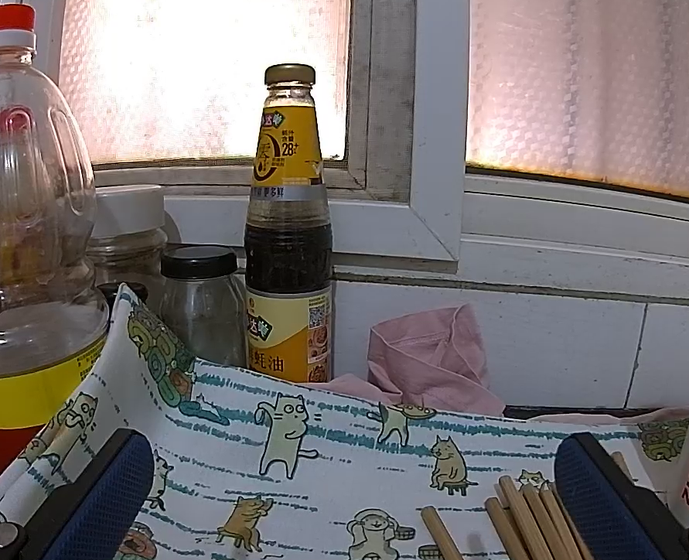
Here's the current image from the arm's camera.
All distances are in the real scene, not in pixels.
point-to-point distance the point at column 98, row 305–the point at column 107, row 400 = 2.4 inches
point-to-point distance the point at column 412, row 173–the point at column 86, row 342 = 11.2 inches
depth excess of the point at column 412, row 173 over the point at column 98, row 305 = 5.6 inches
